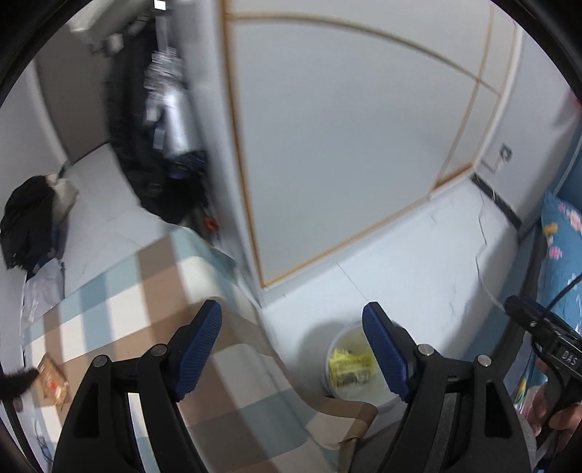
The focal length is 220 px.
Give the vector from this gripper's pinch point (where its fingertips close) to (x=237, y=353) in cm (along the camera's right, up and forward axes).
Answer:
(-5.7, -8.0, 9.0)

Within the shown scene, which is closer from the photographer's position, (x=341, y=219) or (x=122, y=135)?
(x=122, y=135)

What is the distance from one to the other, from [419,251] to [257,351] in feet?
2.640

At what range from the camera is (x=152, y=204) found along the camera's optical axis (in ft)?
1.357

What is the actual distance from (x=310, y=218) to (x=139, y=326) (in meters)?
0.380

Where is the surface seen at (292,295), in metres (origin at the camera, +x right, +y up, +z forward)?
(0.008, -0.154, 0.713)

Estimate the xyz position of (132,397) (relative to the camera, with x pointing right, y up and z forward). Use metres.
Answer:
(-0.193, -0.183, 0.175)

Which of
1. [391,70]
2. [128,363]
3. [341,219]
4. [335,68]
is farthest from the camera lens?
[341,219]

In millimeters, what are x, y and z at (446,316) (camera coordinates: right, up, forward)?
(575, -252, 653)

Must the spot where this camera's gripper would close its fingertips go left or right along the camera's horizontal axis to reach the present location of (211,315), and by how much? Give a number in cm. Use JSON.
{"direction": "left", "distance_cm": 3.9}

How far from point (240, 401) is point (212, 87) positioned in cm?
32.8

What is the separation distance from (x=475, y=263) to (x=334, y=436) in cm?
99.5

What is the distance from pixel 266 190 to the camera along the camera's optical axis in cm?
34.4

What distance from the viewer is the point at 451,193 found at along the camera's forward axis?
1.056 m

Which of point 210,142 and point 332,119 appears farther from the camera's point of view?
point 332,119

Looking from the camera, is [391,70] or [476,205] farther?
[476,205]

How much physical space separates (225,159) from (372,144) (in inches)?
11.60

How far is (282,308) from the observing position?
68.8cm

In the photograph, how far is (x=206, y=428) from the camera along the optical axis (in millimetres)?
168

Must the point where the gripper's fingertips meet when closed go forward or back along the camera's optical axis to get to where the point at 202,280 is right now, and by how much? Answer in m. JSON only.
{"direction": "forward", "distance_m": 0.137}

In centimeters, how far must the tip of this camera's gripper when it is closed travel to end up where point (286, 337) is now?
55.5

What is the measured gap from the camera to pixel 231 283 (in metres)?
0.372

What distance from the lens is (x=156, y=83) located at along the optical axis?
0.238 metres

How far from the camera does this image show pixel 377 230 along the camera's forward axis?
0.756 metres

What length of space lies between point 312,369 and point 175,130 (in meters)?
0.660

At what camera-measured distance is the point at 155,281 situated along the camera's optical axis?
262 millimetres

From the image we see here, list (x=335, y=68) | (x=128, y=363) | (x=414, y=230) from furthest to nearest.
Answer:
1. (x=414, y=230)
2. (x=335, y=68)
3. (x=128, y=363)
